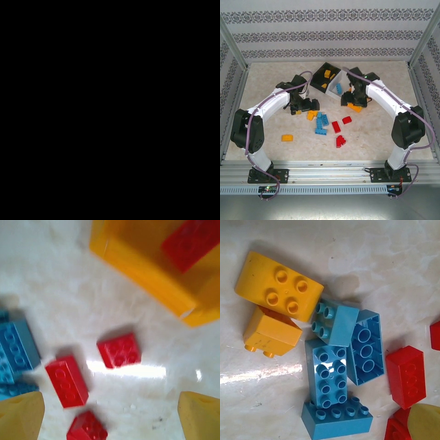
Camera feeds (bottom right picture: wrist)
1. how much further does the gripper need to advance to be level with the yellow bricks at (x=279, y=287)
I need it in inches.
3 inches
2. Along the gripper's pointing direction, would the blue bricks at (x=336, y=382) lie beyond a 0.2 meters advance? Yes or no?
No
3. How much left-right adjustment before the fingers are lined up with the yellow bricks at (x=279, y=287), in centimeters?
2 centimeters left
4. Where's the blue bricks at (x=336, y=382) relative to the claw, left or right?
Right
